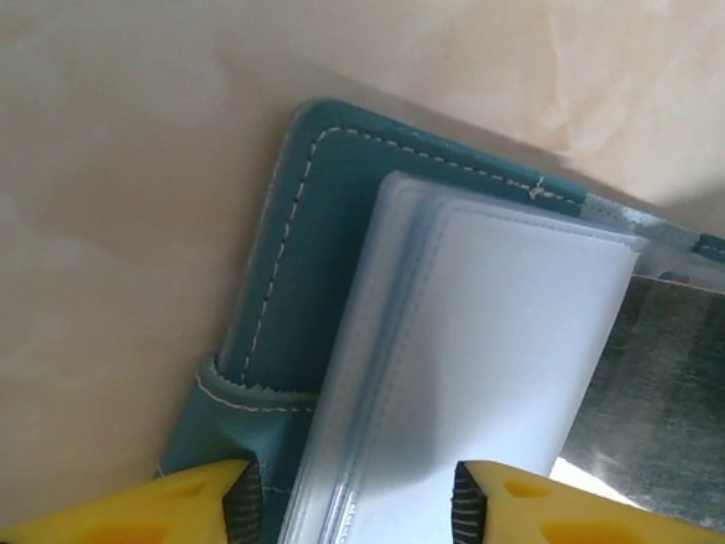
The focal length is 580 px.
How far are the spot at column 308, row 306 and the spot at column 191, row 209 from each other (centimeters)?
2.2 cm

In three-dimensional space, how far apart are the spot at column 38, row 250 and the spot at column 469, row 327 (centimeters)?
6.2 cm

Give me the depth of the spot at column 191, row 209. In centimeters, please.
7.8 cm

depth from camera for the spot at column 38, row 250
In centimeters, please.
7.1 cm

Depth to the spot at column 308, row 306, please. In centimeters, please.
8.5 cm

